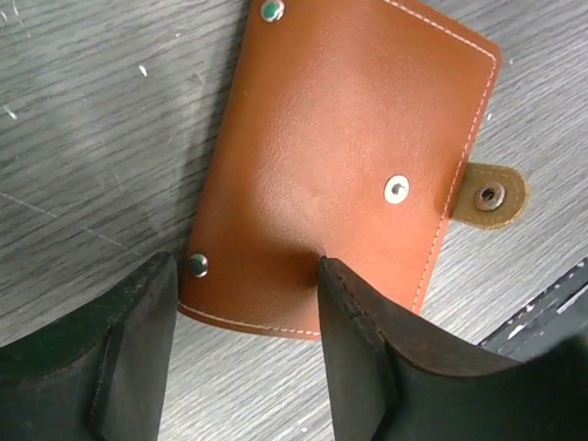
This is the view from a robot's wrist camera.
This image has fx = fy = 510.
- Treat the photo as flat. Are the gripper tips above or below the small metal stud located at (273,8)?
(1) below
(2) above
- 1
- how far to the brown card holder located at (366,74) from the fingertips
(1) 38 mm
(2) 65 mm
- 2
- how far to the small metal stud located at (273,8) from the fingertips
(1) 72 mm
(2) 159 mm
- 1
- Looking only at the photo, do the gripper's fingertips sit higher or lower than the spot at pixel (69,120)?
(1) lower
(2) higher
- 1
